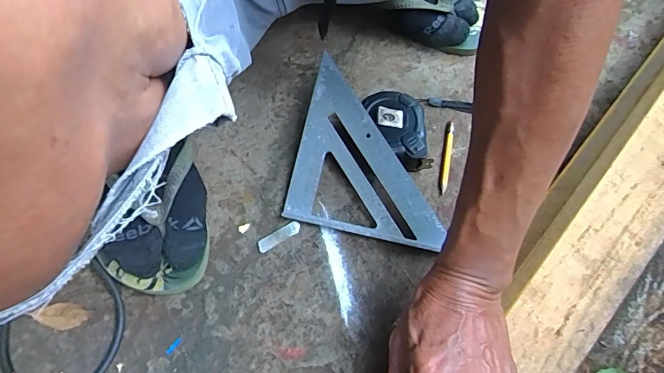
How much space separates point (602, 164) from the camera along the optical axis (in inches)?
15.70

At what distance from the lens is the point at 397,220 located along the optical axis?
1.355 feet

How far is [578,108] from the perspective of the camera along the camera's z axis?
225mm

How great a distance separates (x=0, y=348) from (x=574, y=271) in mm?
516

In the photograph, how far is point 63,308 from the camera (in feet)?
1.31

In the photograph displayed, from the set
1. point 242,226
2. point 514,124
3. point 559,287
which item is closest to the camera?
point 514,124

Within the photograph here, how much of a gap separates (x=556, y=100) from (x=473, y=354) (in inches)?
6.98

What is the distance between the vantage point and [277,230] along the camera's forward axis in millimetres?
424

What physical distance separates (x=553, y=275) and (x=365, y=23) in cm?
37.1

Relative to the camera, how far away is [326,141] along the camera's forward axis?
429 millimetres

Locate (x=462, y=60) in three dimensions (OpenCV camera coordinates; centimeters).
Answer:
(16.5, -16.0, 51.1)

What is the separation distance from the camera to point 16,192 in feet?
0.28

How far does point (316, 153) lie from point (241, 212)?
0.10 metres

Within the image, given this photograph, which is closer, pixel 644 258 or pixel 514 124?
pixel 514 124

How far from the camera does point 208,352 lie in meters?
0.39

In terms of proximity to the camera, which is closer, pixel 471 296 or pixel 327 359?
pixel 471 296

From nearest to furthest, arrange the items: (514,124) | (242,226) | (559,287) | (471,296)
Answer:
(514,124)
(471,296)
(559,287)
(242,226)

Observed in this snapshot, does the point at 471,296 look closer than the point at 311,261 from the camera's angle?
Yes

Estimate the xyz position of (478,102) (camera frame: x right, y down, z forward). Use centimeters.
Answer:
(9.5, -5.4, 26.2)

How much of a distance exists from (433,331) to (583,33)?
21.1cm

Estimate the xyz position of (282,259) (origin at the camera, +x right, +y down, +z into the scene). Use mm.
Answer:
(-48, 72, 417)

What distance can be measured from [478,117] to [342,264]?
0.21 m

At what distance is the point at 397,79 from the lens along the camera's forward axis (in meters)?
0.50
